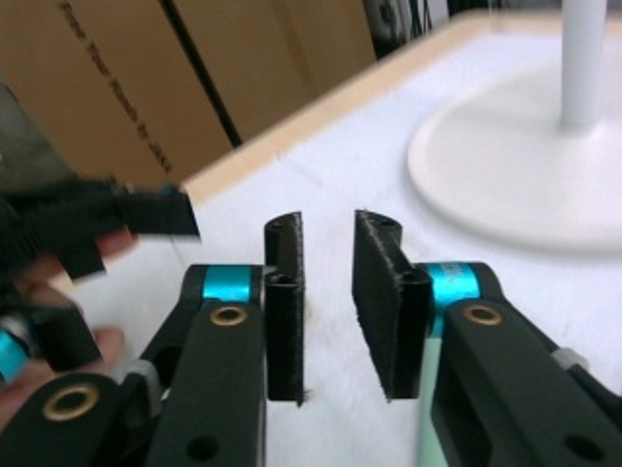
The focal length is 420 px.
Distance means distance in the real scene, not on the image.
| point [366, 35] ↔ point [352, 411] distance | 78 inches |
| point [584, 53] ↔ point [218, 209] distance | 11 inches |
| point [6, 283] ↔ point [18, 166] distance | 99 inches |
